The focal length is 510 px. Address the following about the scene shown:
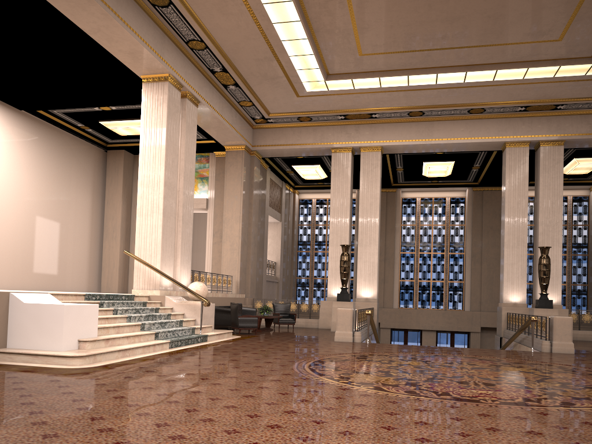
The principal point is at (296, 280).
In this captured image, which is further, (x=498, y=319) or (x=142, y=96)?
(x=498, y=319)

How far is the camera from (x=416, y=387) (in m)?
6.11

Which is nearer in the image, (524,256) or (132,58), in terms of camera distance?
(132,58)

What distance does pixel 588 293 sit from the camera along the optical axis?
22602 millimetres

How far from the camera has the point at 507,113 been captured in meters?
16.5

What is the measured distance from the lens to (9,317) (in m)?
7.43

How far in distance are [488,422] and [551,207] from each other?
1407 centimetres

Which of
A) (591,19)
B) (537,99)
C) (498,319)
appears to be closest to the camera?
(591,19)

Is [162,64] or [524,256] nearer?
[162,64]

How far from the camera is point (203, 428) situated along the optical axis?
152 inches

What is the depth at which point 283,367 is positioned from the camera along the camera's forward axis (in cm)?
737

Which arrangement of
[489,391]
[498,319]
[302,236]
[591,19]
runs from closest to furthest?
[489,391] < [591,19] < [498,319] < [302,236]

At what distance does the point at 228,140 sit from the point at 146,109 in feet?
17.2

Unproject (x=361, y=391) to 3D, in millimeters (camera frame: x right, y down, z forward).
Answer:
(728, 1239, 5705)

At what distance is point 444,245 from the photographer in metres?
24.1

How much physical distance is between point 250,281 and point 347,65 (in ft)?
26.5

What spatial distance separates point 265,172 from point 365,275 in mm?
6296

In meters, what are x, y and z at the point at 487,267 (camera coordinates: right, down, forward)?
(8.64, -0.59, 23.02)

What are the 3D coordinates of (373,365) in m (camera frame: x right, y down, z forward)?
(1.23, 1.35, 8.12)

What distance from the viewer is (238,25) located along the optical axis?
38.9 feet

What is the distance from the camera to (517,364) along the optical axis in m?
8.87

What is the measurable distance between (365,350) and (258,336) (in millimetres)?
3719

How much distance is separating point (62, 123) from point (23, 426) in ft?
50.4
